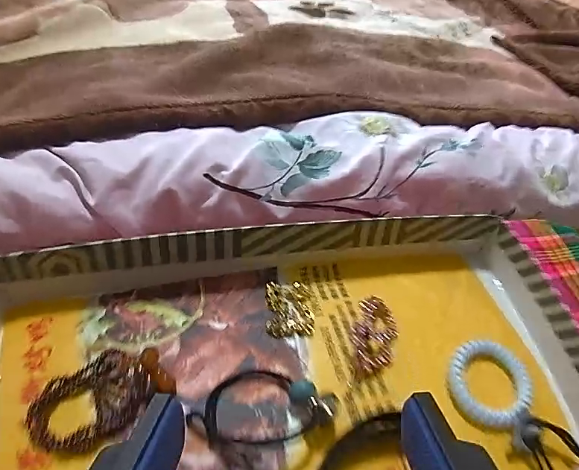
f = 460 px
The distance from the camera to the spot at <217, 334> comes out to 23.5 cm.
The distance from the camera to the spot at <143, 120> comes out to 46.6 cm.
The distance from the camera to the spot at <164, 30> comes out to 68.8 cm.
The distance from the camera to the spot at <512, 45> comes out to 93.5 cm.
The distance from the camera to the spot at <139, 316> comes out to 23.9 cm.
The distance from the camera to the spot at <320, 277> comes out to 27.4 cm.
